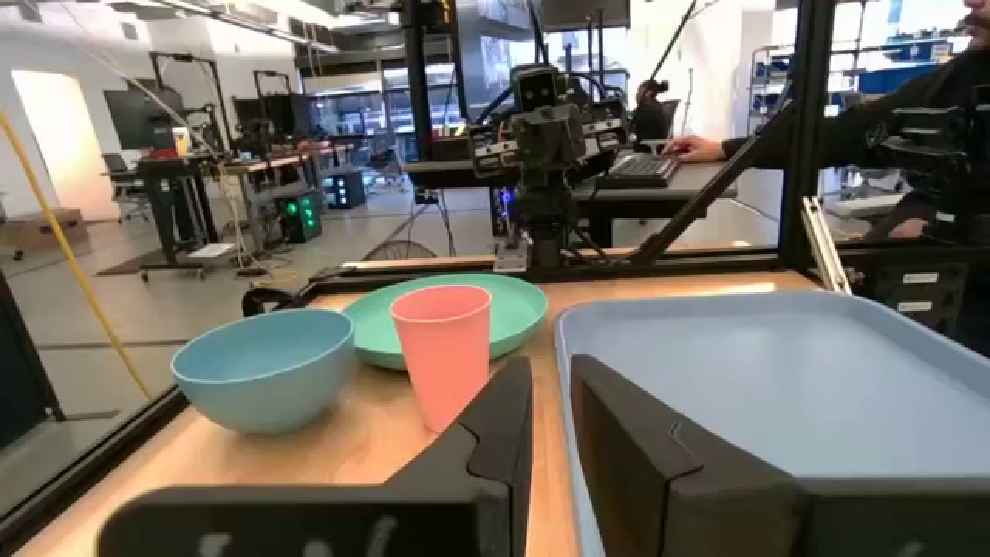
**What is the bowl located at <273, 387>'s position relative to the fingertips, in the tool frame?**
That's 0.187m to the left, 0.153m down and 0.240m forward.

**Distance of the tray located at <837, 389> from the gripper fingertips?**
Around 0.434m, I'd say.

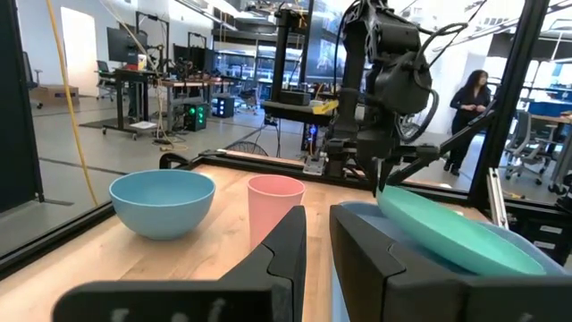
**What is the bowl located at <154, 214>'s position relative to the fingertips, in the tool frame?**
That's 0.193m to the left, 0.141m down and 0.246m forward.

